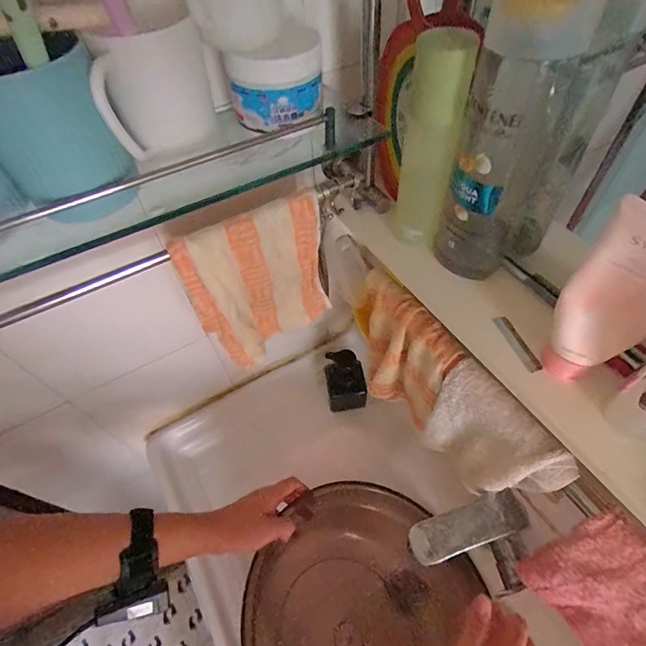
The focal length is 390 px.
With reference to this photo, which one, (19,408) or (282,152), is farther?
(19,408)

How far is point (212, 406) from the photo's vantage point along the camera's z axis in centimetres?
69.7

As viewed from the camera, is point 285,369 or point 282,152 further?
point 285,369

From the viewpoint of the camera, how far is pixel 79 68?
22.4 centimetres

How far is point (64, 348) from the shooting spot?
0.466 meters

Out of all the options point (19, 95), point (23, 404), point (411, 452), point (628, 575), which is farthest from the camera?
point (411, 452)

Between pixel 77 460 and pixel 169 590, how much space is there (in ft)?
0.920

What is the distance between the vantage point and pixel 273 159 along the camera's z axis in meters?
0.341

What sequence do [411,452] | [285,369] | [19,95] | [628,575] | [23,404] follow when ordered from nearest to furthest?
1. [19,95]
2. [628,575]
3. [23,404]
4. [411,452]
5. [285,369]

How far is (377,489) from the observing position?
1.936ft

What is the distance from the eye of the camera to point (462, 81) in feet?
0.925

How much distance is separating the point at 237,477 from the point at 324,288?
1.289 feet

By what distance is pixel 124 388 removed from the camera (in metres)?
0.568

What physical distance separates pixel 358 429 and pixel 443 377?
32.4cm

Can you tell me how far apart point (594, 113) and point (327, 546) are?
586mm

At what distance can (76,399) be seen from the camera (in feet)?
1.752

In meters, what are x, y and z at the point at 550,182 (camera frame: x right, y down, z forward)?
(0.186, -0.115, 0.321)

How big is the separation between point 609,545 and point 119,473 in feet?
2.130

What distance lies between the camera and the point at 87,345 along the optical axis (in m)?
0.481

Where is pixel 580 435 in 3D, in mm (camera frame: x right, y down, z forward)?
(203, 89, 308)

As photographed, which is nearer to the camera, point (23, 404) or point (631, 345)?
point (631, 345)

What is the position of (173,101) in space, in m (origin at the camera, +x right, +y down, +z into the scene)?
(-0.126, -0.186, 0.334)

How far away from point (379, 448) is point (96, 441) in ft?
1.485
